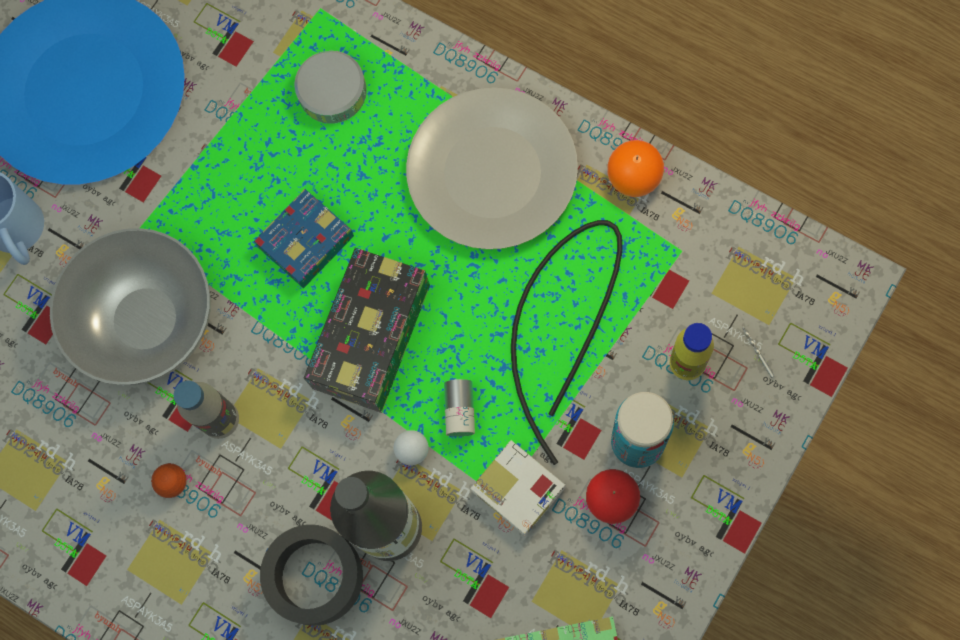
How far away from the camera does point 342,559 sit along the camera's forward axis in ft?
5.049

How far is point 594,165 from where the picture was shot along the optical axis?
1.689 m

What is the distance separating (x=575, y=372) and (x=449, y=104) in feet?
1.191

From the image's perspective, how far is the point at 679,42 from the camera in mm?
2519

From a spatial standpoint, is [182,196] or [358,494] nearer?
[358,494]

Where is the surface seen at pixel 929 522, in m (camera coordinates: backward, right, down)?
(-2.282, 0.734, 0.331)

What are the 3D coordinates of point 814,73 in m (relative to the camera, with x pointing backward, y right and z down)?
(-2.490, 0.596, -0.439)

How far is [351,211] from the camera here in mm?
1691

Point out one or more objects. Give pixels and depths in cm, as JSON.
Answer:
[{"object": "plate", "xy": [86, 88], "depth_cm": 174.8}, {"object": "box", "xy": [367, 330], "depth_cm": 158.7}]

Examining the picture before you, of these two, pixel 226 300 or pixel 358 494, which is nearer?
pixel 358 494

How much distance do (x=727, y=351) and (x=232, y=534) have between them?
609 mm

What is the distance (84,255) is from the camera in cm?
163.8

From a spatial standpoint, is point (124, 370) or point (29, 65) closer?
point (124, 370)

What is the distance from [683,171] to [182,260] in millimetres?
607

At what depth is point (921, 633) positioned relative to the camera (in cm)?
223.9

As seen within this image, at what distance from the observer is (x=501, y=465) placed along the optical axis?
157.7 centimetres

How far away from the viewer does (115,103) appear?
174.0cm

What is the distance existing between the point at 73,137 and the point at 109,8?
0.572 ft
